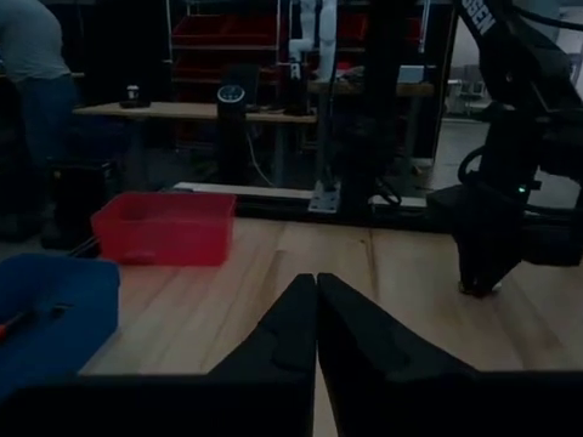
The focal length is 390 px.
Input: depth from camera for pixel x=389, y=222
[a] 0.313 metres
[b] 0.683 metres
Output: [b] 0.683 metres
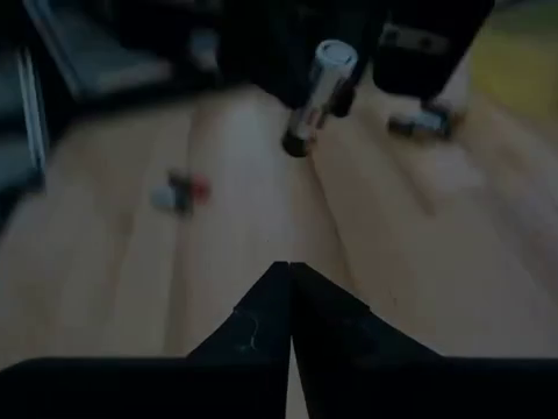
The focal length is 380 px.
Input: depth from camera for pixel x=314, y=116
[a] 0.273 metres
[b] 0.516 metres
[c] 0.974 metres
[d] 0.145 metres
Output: [d] 0.145 metres
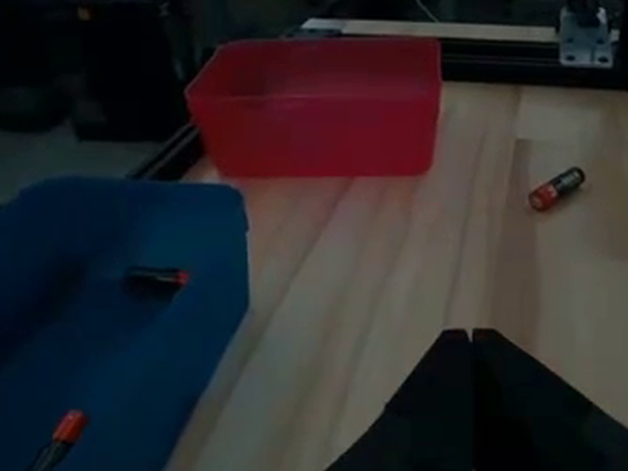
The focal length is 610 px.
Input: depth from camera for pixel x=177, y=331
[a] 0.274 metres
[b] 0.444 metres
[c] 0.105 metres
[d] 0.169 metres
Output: [a] 0.274 metres
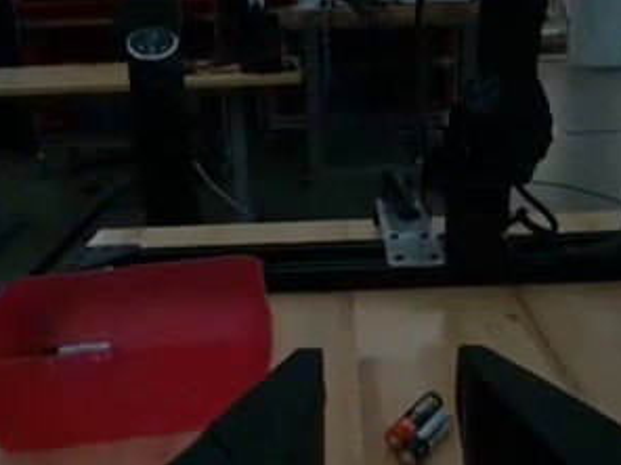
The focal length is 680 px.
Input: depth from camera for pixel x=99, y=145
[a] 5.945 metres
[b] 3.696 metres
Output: [b] 3.696 metres
